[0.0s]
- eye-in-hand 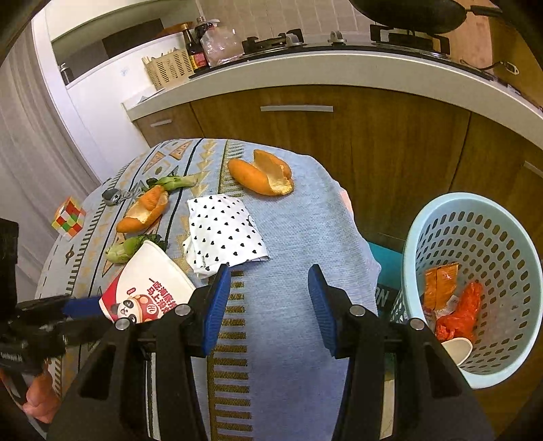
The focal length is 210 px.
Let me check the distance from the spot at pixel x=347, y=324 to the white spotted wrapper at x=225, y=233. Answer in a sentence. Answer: The white spotted wrapper at x=225, y=233 lies at a distance from the spot at pixel x=347, y=324 of about 11.7cm.
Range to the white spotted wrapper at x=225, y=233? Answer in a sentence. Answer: The scene depth at the white spotted wrapper at x=225, y=233 is 16.3cm.
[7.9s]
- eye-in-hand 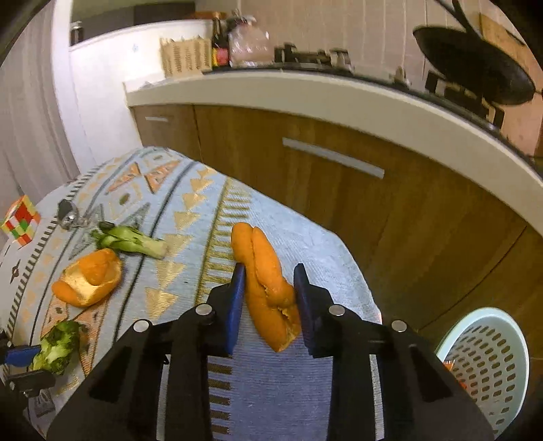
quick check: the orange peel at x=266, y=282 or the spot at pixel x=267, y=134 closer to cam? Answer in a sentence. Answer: Comparing the orange peel at x=266, y=282 with the spot at pixel x=267, y=134, the nearer to the camera is the orange peel at x=266, y=282.
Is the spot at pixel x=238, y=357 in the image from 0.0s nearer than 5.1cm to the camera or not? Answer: No
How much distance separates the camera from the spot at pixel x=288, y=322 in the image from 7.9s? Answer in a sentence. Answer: The image puts the spot at pixel x=288, y=322 in the image from 7.9s at a depth of 10.6cm.
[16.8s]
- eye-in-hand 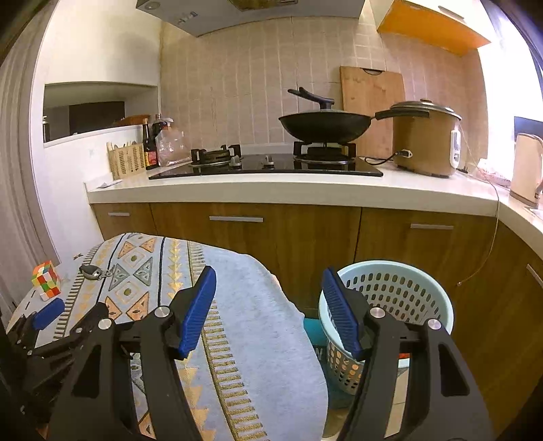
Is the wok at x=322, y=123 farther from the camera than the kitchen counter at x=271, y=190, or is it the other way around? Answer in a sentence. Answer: Looking at the wok at x=322, y=123 and the kitchen counter at x=271, y=190, the one further back is the wok.
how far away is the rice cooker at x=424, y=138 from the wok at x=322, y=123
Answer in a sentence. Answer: As the crow flies, the wok at x=322, y=123 to the rice cooker at x=424, y=138 is 32.6cm.
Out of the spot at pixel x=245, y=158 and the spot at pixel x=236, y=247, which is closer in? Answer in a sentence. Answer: In this photo, of the spot at pixel x=245, y=158 and the spot at pixel x=236, y=247, the one closer to the camera is the spot at pixel x=236, y=247.
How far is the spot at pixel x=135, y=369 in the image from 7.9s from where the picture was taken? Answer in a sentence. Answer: The distance from the camera to the spot at pixel x=135, y=369 in the image from 7.9s is 4.1cm.
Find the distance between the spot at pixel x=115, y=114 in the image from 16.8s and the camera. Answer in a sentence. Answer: Relative to the camera, the spot at pixel x=115, y=114 in the image from 16.8s sits at a depth of 95.0cm.
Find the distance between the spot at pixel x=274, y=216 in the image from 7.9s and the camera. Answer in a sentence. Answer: The range from the camera to the spot at pixel x=274, y=216 in the image from 7.9s is 19.2cm.
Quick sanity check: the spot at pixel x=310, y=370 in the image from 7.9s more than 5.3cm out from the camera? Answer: Yes
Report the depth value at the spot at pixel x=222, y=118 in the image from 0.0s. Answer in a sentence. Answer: The distance between the lens and the spot at pixel x=222, y=118 in the image from 0.0s is 44.0cm.
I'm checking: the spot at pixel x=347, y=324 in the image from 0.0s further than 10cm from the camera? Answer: No
